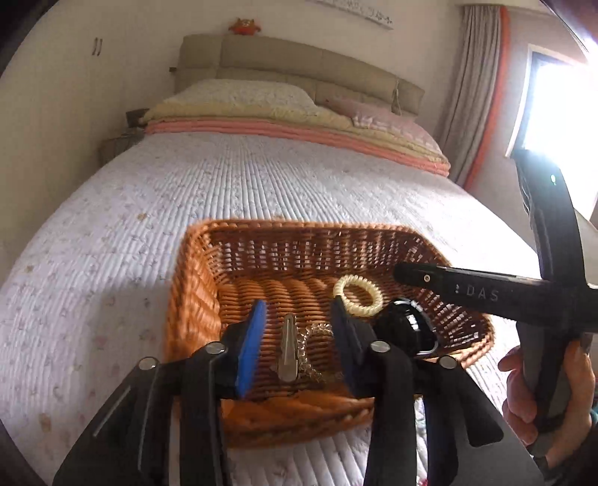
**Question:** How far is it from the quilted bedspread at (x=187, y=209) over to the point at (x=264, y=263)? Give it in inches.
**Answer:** 7.4 in

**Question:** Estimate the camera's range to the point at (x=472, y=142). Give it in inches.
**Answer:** 55.2 in

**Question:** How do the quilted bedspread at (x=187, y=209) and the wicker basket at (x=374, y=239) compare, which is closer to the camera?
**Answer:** the wicker basket

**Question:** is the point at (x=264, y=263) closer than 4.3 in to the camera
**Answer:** no

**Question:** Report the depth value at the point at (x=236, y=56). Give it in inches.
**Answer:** 41.8 in

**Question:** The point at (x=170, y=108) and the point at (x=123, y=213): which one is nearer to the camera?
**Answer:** the point at (x=123, y=213)

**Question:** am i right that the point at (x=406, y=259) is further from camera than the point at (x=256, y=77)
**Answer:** no

